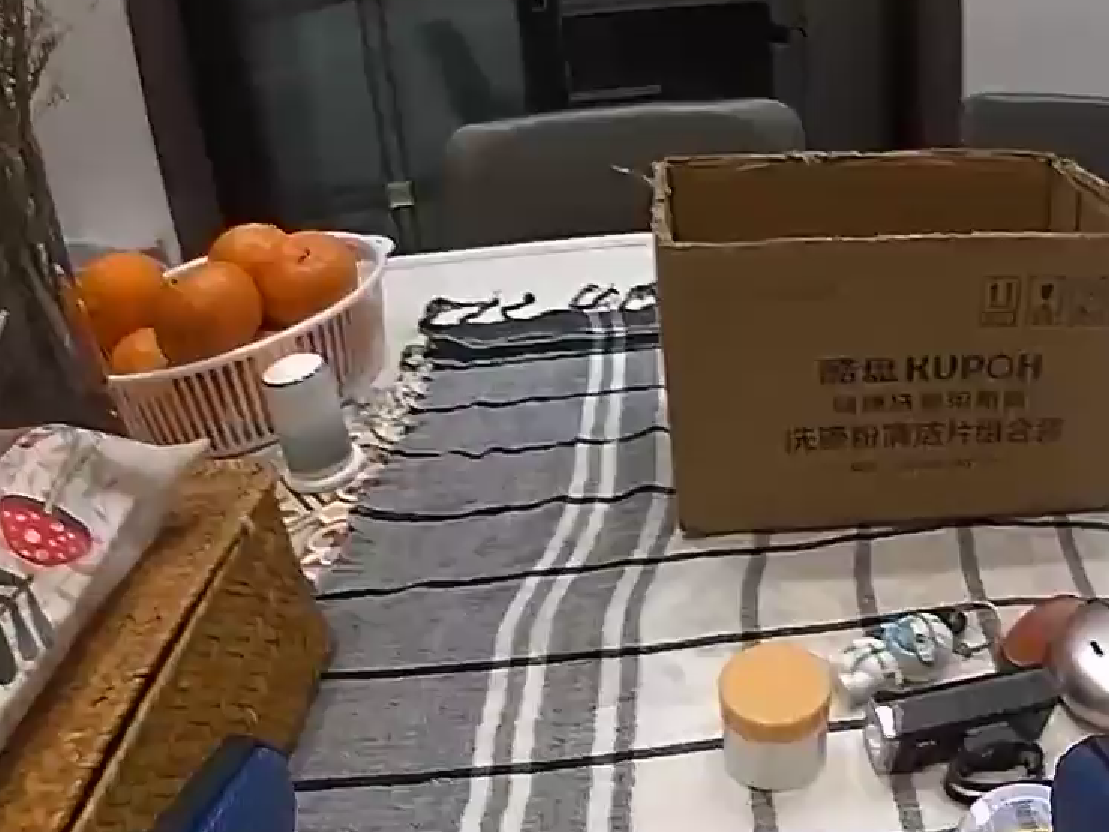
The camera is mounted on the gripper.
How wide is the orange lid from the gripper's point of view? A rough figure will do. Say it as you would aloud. Four centimetres
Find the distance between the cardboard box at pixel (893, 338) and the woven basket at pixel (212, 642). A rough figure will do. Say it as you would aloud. Thirty centimetres
